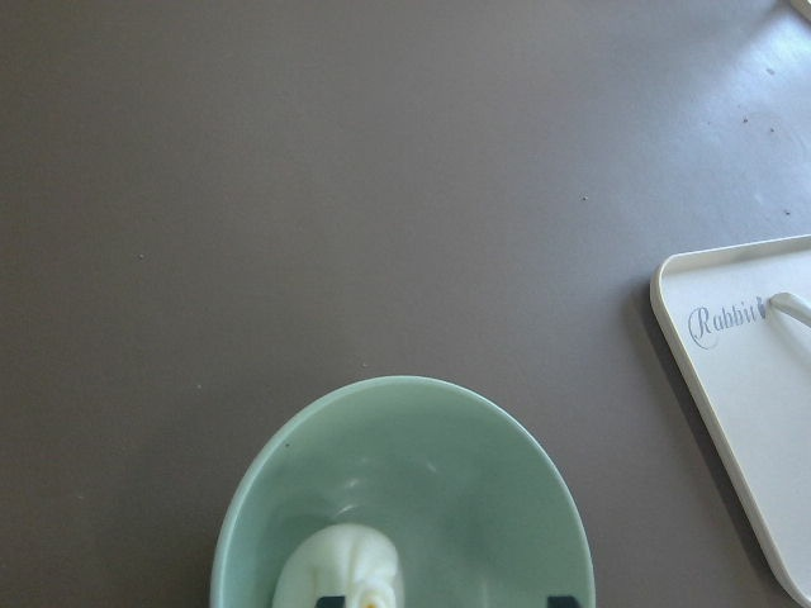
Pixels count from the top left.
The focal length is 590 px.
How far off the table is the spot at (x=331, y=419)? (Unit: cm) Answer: 5.6
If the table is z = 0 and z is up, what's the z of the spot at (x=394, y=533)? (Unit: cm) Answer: 2.1
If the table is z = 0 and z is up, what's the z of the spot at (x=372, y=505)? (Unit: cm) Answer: 2.4
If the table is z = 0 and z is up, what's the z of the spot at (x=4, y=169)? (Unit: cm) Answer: 0.0
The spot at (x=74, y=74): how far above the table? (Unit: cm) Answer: 0.0
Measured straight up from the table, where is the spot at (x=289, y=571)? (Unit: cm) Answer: 2.7
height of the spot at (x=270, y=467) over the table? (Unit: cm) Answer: 4.9
